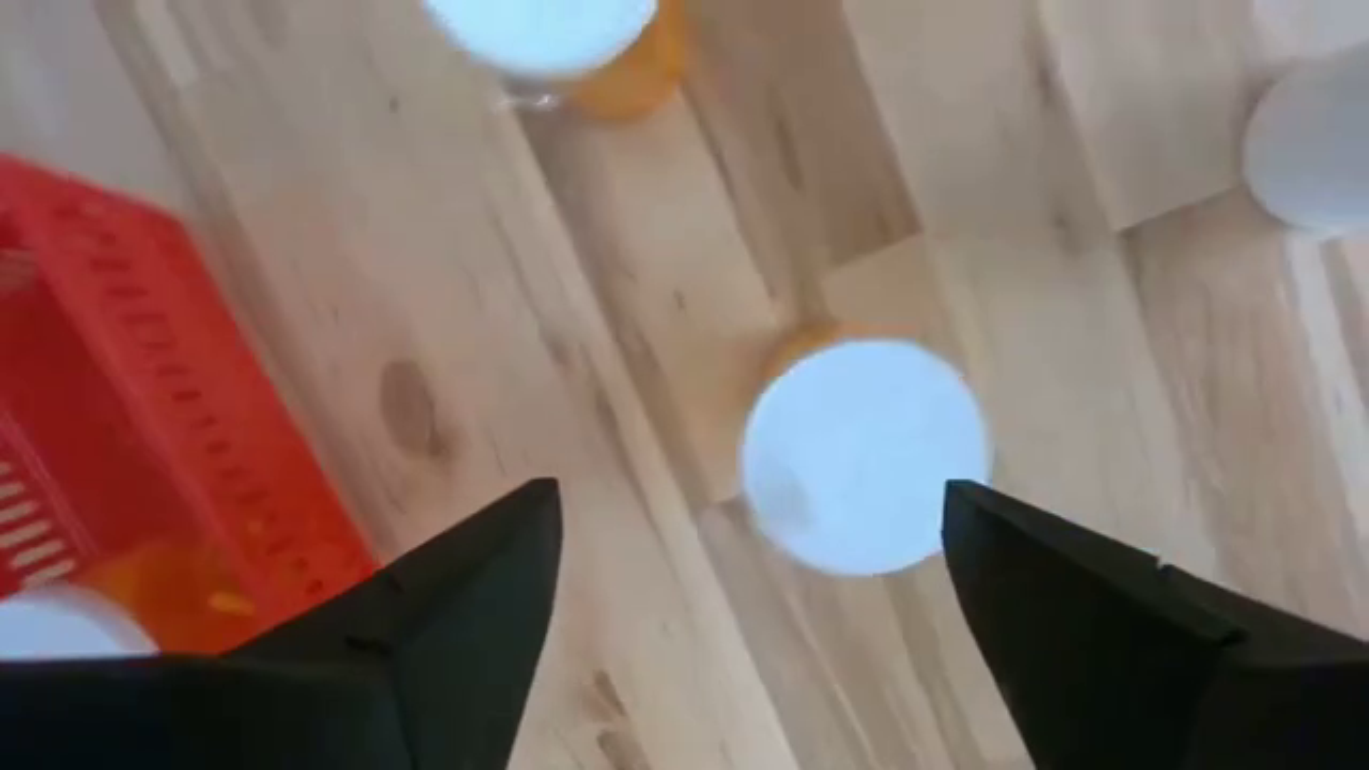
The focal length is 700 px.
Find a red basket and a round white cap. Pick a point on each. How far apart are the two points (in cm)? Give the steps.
Red basket: at (101, 409), depth ≈ 21.0 cm
Round white cap: at (867, 430), depth ≈ 12.4 cm
Offset across the image ≈ 21.3 cm
Depth offset = 21.0 - 12.4 = 8.6 cm
Total distance = √(offset across the image² + depth offset²) = √(21.3² + 8.6²) = 23.0 cm
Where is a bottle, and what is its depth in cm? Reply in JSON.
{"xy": [591, 54], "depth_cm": 11.9}
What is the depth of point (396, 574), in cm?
7.3
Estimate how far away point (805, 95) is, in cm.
17.8
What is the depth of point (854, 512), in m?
0.126
